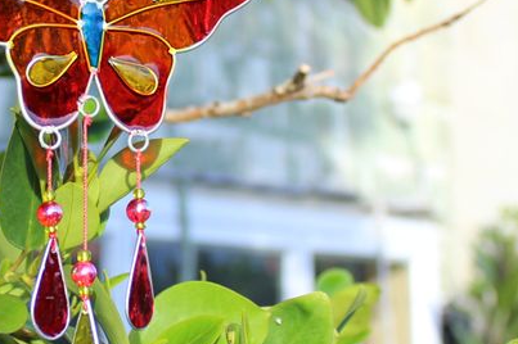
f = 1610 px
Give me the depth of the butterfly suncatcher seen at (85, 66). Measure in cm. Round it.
67
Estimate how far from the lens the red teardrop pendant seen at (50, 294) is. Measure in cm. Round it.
60
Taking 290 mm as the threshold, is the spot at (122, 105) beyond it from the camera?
Yes.
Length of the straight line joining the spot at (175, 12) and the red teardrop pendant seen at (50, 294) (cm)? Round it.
14
